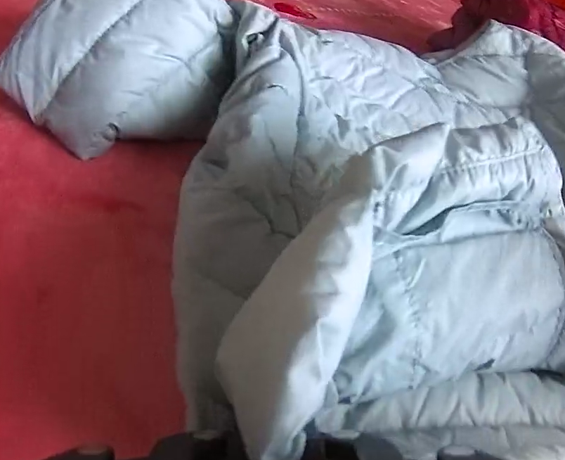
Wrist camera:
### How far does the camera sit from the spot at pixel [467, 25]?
~23.3 inches

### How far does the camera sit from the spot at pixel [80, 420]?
~6.9 inches

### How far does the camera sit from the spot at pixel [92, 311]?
~8.4 inches

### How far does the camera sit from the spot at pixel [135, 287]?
~9.1 inches

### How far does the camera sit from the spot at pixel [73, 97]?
~11.0 inches

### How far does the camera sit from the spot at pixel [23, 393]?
~6.9 inches

